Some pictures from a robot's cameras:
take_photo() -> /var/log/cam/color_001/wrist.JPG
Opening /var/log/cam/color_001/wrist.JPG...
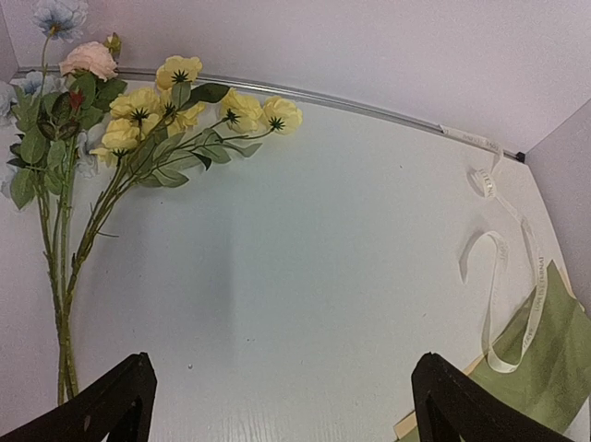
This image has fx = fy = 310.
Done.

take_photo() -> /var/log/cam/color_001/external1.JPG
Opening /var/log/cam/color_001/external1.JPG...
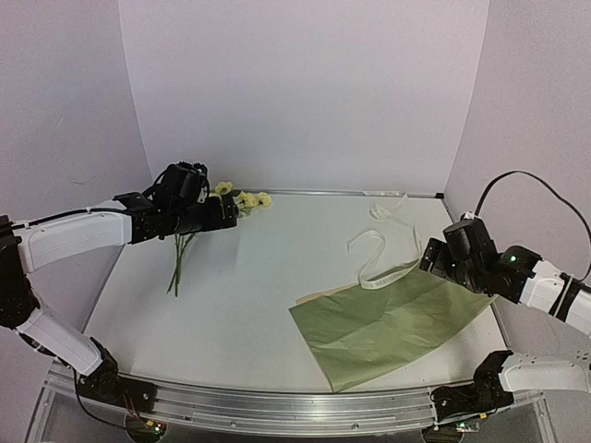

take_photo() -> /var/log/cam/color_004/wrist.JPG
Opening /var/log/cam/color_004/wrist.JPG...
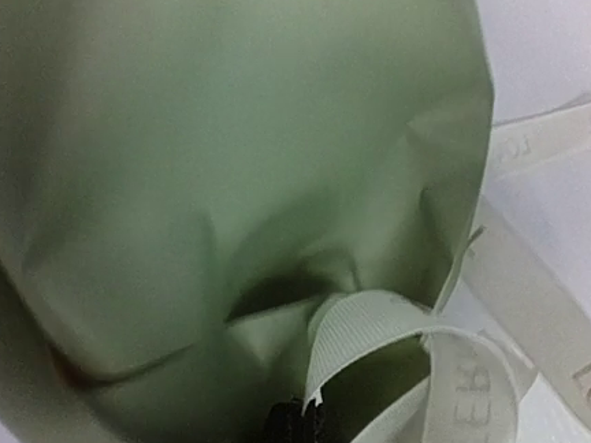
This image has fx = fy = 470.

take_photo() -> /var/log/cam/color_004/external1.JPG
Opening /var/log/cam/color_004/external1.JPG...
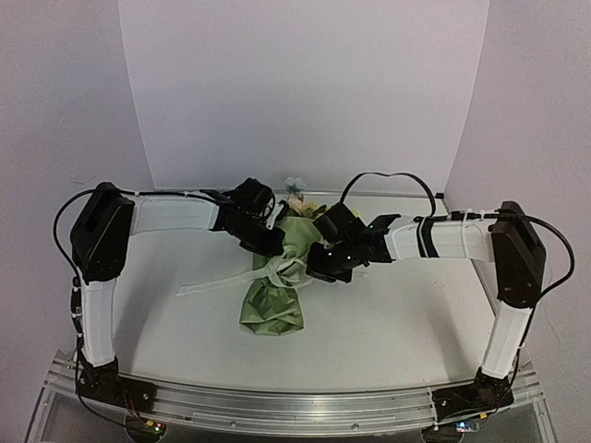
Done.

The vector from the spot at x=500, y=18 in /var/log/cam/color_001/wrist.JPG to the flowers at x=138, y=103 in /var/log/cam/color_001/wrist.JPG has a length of 0.53 m.
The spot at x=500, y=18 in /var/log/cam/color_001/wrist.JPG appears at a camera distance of 0.34 m.
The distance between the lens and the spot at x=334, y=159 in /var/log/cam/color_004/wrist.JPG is 0.10 m.
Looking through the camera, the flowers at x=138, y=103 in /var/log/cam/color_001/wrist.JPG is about 0.32 m away.
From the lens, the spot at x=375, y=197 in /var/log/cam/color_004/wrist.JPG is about 0.11 m away.
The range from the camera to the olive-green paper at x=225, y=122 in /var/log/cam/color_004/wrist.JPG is 0.08 m.
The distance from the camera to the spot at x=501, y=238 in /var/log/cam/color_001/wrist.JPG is 0.47 m.
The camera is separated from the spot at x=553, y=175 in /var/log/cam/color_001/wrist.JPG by 0.59 m.
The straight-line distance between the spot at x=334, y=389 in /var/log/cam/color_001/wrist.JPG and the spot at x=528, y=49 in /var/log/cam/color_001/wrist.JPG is 0.61 m.
